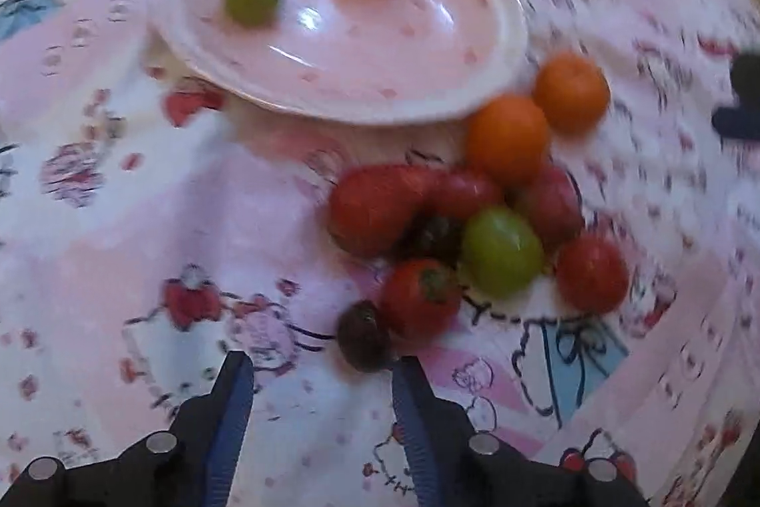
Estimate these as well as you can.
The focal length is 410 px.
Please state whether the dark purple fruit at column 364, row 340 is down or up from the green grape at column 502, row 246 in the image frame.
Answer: down
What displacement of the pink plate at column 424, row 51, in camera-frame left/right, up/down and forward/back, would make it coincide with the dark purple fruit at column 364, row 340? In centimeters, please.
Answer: 4.0 left, 13.8 down, 5.5 back
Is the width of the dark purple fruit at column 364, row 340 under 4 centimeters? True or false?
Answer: True
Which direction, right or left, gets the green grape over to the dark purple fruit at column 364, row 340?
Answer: left
